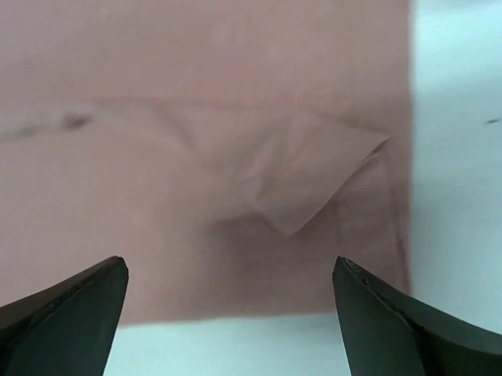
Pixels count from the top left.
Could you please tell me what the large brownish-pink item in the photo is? It looks like a piece of soft fabric, such as a cloth or towel.
how far till the fingertips are even with the spot seen at [227, 179] 63mm
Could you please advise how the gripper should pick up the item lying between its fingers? Please pinch a raised fold gently and lift slowly, so that the material doesn't slip or bunch up.
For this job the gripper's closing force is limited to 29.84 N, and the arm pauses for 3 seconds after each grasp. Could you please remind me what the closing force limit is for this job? The closing force limit for this job is 29.84 N.
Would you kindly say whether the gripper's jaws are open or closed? The gripper's jaws are open, with a clear gap between them.
